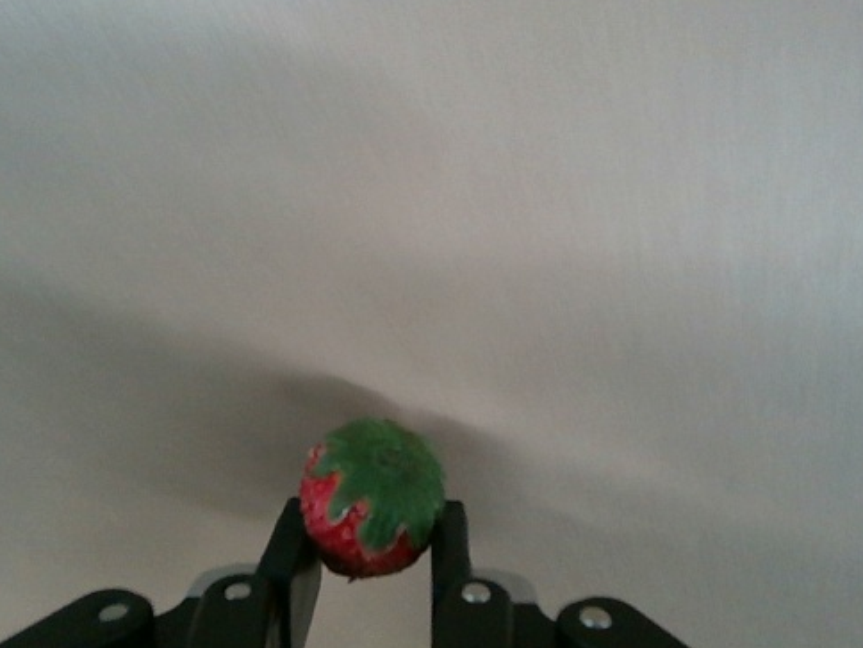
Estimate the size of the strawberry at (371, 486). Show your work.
Actual size ≈ 3.3 cm
Opposite edges: (371, 418), (371, 575)
Size in the image = 575 − 418 = 157 px
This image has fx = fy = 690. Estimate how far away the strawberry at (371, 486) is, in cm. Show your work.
Distance = focal length × actual size / size in the image = 690 × 3.3 / 157 = 14.5 cm
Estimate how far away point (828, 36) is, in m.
0.14
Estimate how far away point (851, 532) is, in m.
0.17
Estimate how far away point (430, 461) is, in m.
0.15
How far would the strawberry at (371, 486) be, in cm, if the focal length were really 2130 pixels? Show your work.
Distance = focal length × actual size / size in the image = 2130 × 3.3 / 157 = 44.8 cm
